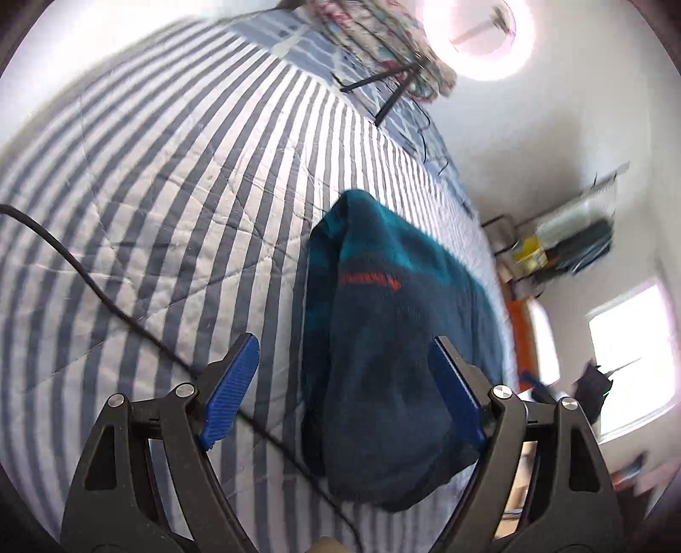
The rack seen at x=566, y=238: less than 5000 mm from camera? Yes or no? Yes.
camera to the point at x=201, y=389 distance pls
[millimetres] Approximately 69 mm.
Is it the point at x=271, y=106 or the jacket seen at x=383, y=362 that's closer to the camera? The jacket seen at x=383, y=362.
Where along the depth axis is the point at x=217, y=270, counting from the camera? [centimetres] Approximately 16.4 cm.
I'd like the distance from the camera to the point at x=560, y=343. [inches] Approximately 101.9 in.
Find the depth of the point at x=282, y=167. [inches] Approximately 9.7 in.
